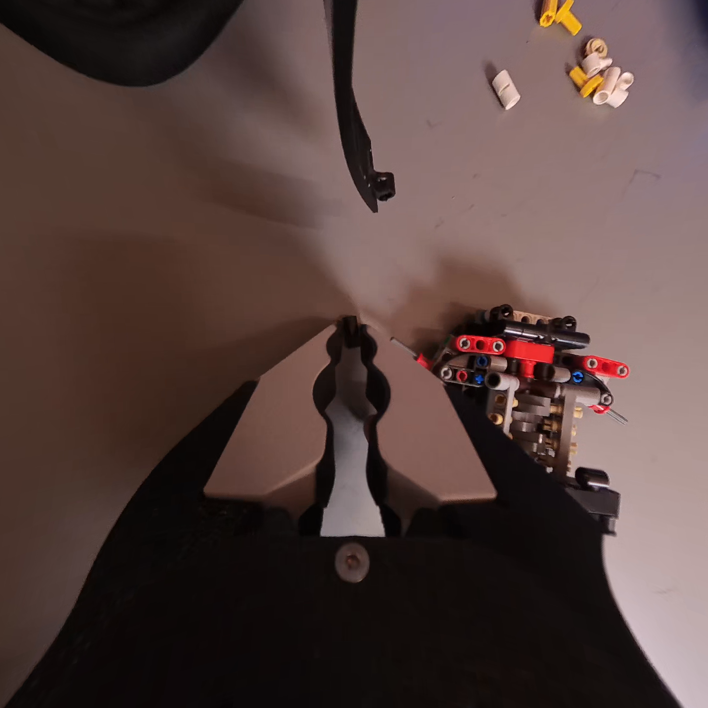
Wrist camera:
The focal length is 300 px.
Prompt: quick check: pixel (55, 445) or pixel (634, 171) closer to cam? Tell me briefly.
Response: Pixel (55, 445), I think.

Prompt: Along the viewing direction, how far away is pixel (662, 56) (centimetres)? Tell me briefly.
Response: About 17.8cm from the camera.

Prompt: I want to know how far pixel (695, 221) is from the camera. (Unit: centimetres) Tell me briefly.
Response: 17.9cm.

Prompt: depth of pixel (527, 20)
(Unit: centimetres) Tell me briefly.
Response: 16.9cm from the camera.

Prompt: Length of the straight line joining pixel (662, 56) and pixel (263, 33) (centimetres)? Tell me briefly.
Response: About 23.3cm, straight-line.

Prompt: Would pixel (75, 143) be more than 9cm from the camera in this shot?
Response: Yes.

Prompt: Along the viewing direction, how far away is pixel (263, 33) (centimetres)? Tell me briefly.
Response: About 15.3cm.

